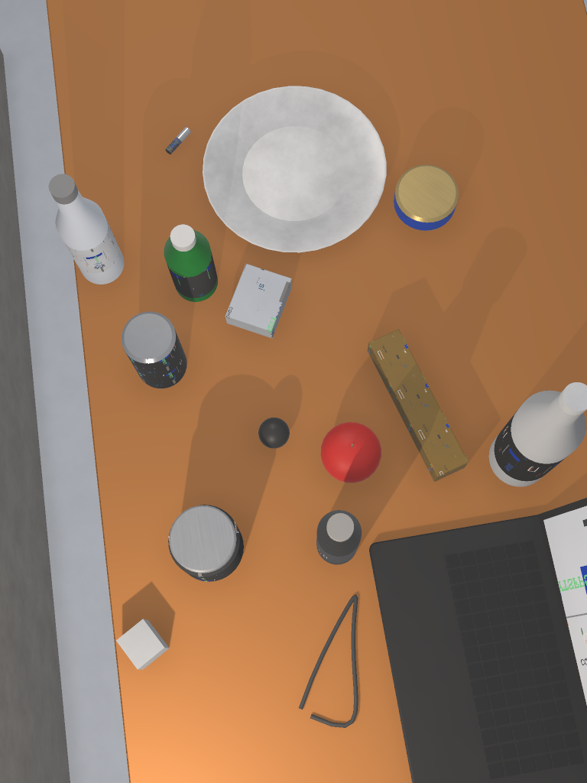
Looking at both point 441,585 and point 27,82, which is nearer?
point 441,585

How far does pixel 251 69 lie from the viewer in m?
1.453

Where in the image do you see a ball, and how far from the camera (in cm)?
(274, 433), 127.1 cm

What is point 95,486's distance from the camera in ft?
7.126

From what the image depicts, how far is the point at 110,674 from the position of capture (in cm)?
206.9

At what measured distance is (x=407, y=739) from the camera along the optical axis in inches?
47.19

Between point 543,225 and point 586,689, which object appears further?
point 543,225

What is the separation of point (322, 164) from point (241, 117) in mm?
133

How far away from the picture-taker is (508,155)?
1.410 meters

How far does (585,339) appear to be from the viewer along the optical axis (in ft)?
4.389

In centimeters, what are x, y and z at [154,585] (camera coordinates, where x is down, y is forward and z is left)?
(24.2, 126.3, 17.3)

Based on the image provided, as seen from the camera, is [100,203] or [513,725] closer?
[513,725]

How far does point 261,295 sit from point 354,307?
127 millimetres

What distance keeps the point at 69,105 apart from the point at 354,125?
1.333 feet

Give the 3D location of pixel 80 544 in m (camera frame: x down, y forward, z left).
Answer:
(0.324, 2.140, 0.450)

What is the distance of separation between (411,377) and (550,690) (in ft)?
1.358

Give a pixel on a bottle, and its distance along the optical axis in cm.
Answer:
(85,232), 122.6 cm

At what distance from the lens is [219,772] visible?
120.4 cm

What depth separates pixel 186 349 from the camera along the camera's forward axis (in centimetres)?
134.4
